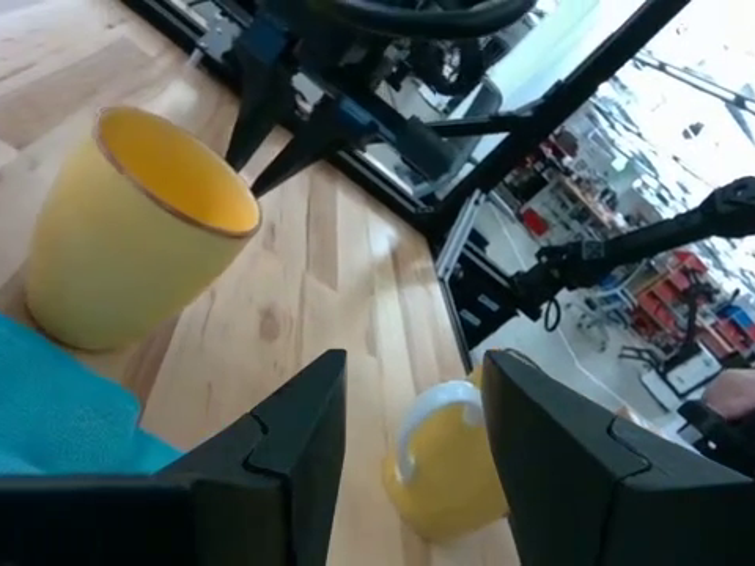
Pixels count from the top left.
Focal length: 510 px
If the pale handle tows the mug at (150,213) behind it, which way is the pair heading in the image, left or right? right
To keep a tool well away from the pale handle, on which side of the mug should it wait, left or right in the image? left
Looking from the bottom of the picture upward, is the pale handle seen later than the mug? no
